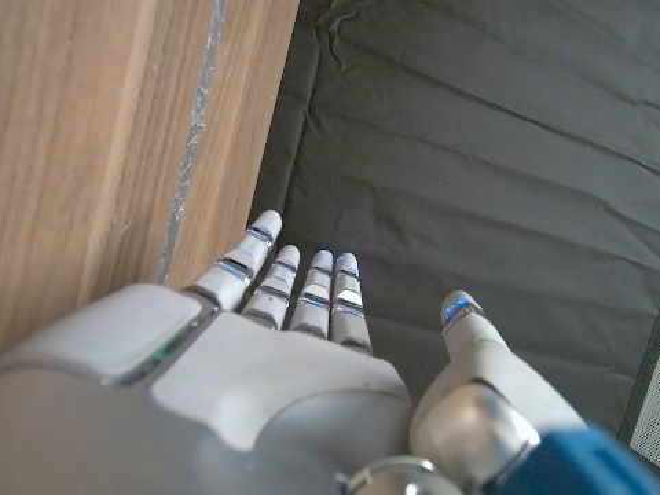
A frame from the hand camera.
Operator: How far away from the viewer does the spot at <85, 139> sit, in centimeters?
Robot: 15 centimeters
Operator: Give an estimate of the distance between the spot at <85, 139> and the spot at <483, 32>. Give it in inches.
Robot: 23 inches
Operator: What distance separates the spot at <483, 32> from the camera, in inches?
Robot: 20 inches
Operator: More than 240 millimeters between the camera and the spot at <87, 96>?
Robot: nope
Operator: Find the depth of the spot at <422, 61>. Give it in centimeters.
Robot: 50 centimeters
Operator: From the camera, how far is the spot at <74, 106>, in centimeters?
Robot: 14 centimeters
